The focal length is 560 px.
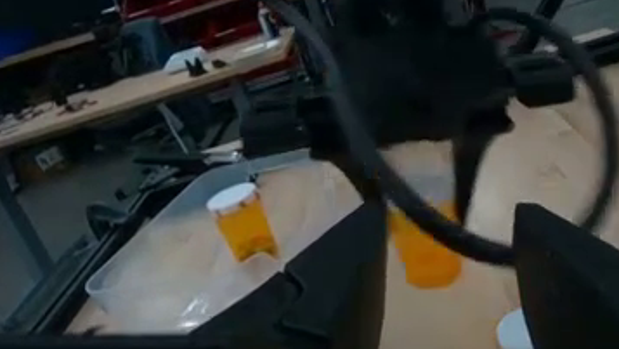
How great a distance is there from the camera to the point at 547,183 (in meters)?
0.491

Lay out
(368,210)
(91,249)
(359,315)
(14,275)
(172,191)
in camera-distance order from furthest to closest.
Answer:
(14,275), (172,191), (91,249), (368,210), (359,315)

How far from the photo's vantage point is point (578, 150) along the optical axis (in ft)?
1.715

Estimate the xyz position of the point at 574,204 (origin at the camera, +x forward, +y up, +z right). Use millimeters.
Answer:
(445, -26, 223)

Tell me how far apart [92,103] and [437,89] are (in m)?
2.301

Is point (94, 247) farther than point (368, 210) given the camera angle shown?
Yes

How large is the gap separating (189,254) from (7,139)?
1.843 m

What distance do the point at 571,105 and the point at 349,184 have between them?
0.931 ft

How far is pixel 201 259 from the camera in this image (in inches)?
23.67

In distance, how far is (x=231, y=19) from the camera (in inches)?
137.49

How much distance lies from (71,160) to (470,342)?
189.84 inches

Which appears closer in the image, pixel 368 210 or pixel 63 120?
pixel 368 210

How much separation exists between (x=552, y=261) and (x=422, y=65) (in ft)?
0.562

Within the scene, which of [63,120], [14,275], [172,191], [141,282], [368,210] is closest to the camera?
[368,210]

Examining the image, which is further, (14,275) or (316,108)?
(14,275)

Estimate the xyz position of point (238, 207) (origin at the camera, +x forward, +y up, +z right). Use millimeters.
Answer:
(514, -28, -59)

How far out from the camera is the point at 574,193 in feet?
1.506

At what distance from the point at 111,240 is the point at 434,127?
541mm

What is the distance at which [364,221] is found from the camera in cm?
9.4

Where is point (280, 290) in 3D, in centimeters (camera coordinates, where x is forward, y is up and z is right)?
(7.2, -1.4, -0.3)

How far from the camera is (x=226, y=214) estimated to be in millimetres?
515

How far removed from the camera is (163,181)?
81.3 cm

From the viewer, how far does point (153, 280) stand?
59.7cm
